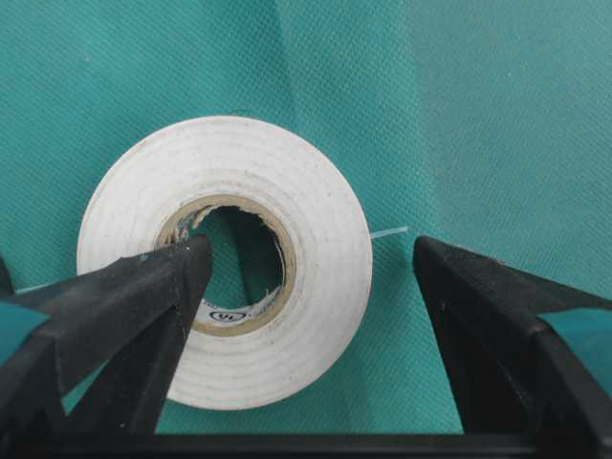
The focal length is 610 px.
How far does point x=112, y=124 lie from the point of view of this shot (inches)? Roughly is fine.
7 inches.
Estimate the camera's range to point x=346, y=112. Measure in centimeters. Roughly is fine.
17 centimeters.
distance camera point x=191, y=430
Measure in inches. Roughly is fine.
7 inches.
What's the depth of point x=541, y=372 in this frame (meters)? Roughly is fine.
0.08 meters.
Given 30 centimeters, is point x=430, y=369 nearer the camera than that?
Yes.
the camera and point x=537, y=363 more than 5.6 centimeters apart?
Yes.
